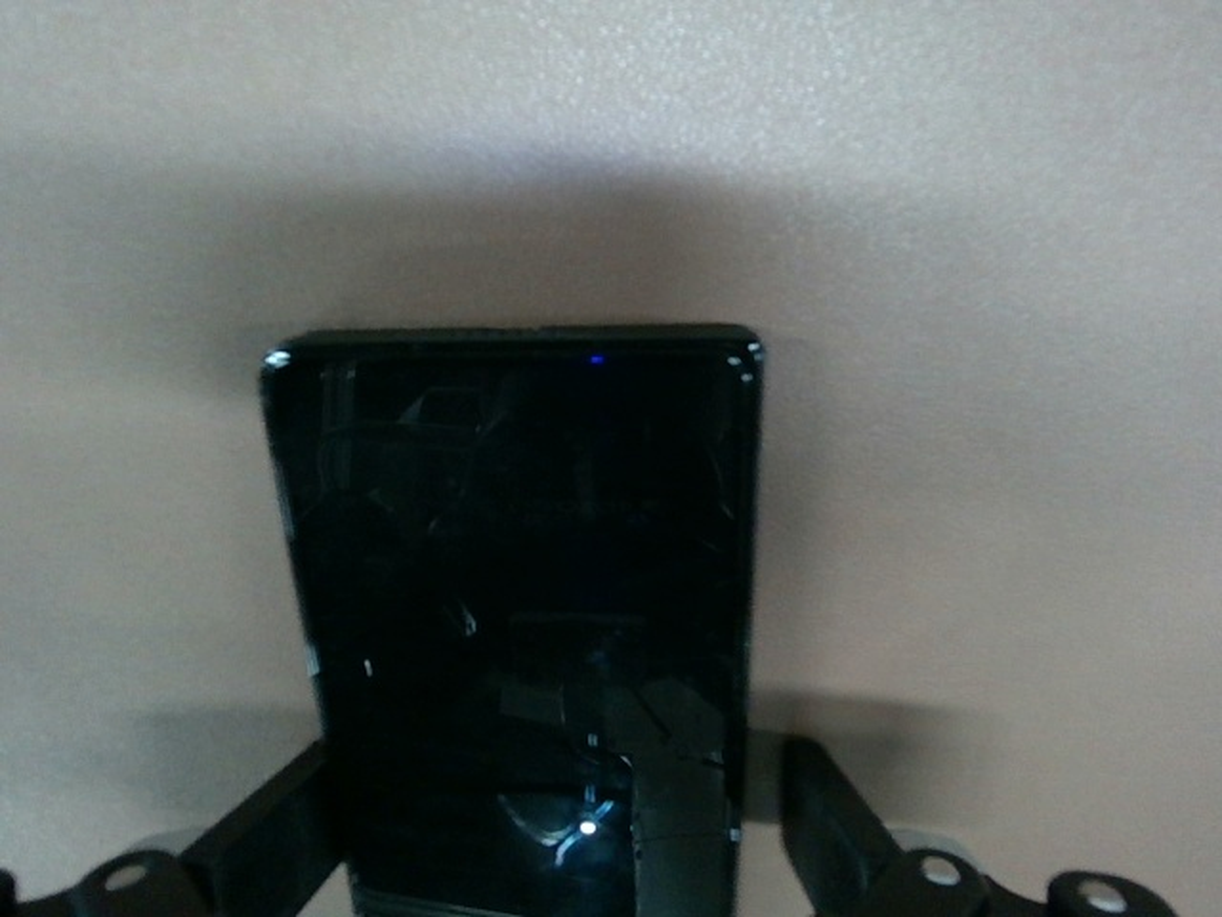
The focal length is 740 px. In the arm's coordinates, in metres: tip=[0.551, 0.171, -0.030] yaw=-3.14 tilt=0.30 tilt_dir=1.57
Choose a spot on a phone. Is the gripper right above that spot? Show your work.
Phone: pixel (518, 572)
Going straight down, the gripper lands at: (570, 746)
Offset right in the image ≈ -0.004 m
Offset up in the image ≈ 0.062 m
Image right, in the arm's axes = (cos(yaw), sin(yaw)) = (cos(-3.14), sin(-3.14)) = (-1.000, -0.002)
Image up, in the arm's axes = (-sin(yaw), cos(yaw)) = (0.002, -1.000)
Move = offset right × image right + offset up × image up = -0.004 × (-1.000, -0.002) + 0.062 × (0.002, -1.000) = (0.004, -0.062) m
Goal = tip + move = (0.551, 0.171) + (0.004, -0.062) = (0.555, 0.109) m
Distance to move = √(0.004² + (-0.062)²) = 0.062 m
Lined up (within 0.02 m)? 0.062 ≥ 0.02, so no
